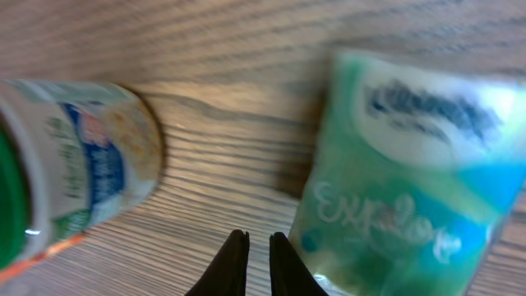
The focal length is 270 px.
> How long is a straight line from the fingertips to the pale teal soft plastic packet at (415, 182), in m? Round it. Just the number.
0.05
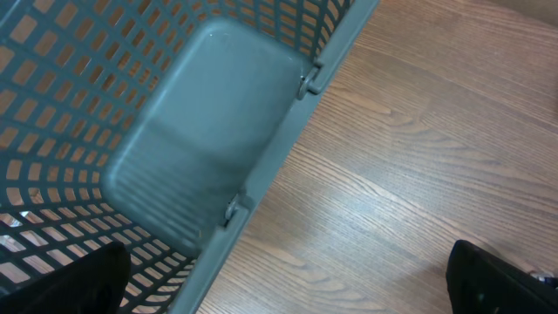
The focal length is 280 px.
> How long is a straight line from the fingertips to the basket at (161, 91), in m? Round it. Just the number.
0.45
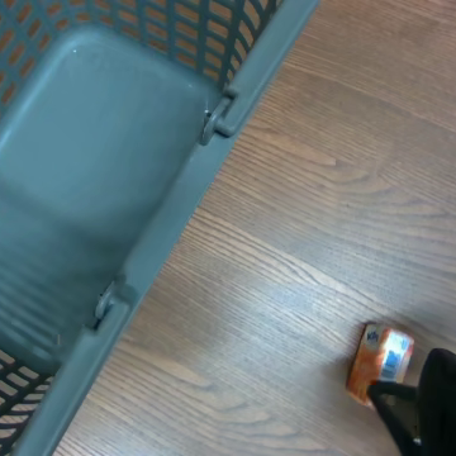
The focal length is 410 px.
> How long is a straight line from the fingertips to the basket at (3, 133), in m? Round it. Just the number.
0.45
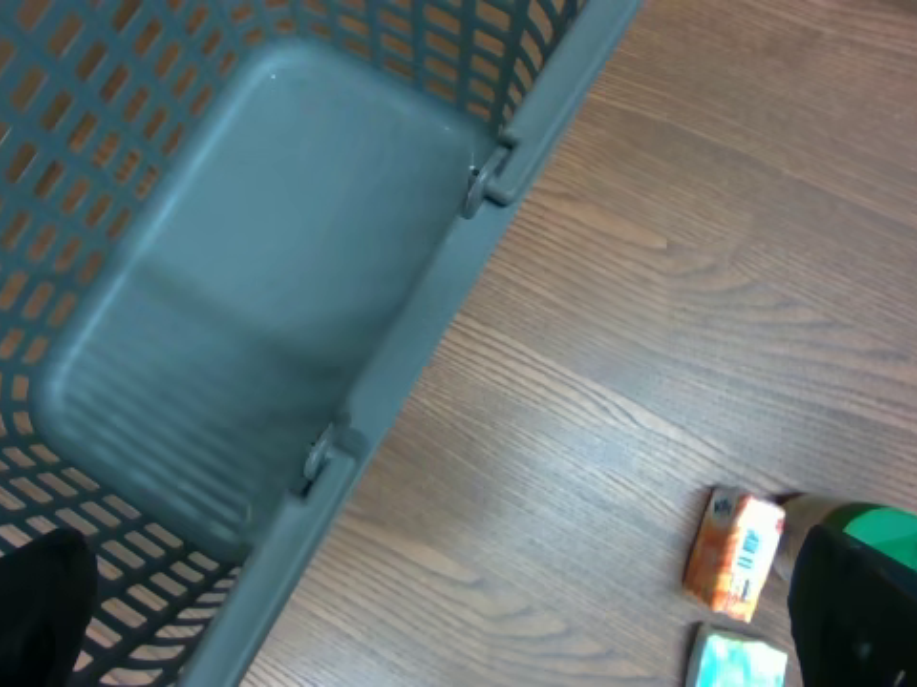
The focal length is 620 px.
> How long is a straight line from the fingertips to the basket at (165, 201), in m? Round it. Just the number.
0.44
